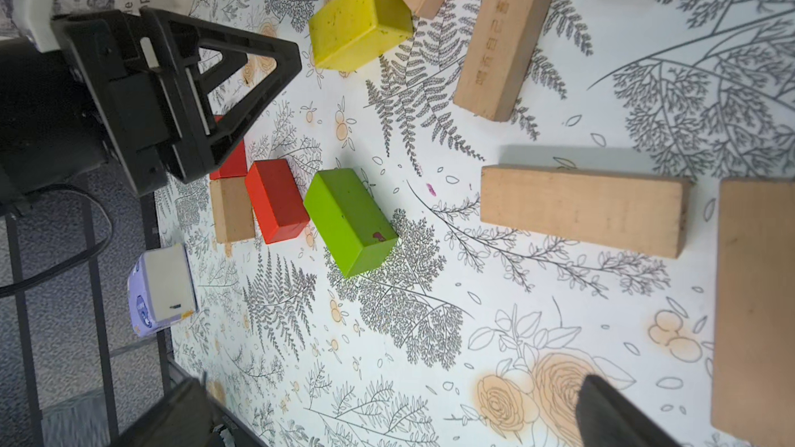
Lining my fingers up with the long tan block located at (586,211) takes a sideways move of 8cm to the right.
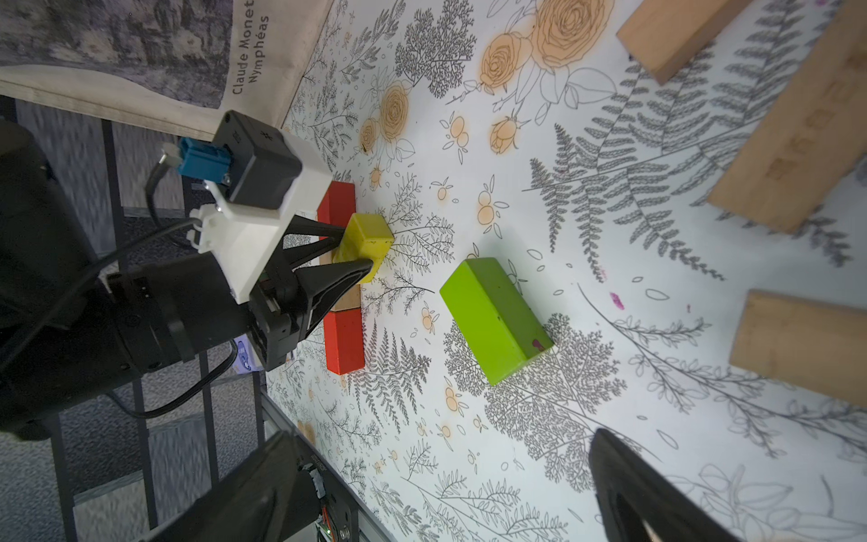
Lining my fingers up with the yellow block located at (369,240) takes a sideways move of 6cm to the left.
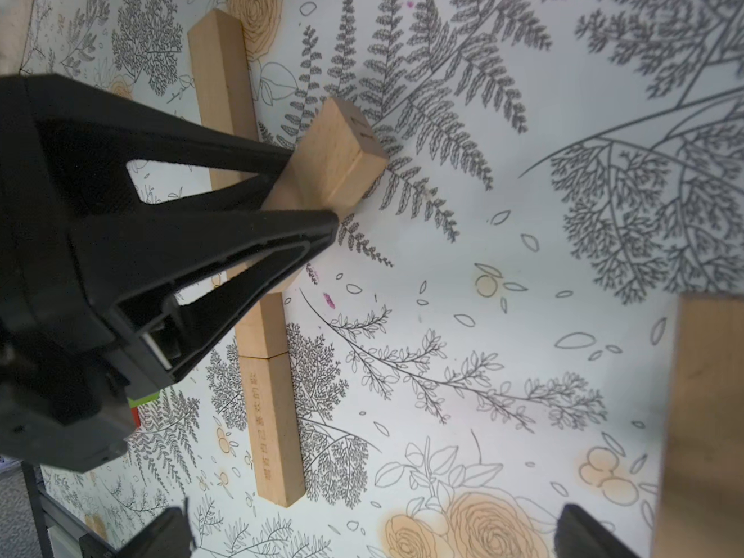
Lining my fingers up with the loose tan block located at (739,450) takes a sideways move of 9cm to the right.
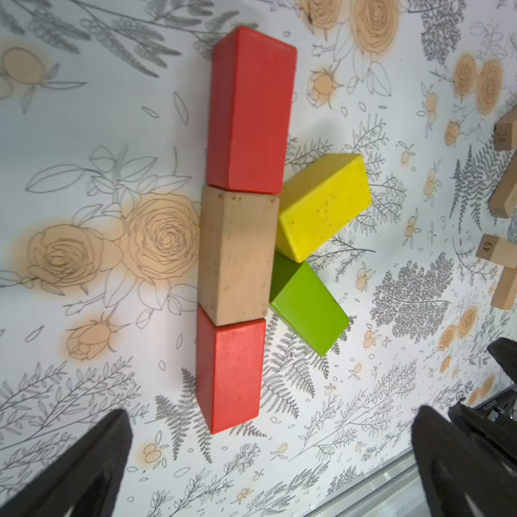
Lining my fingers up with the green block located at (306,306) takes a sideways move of 2cm to the right.
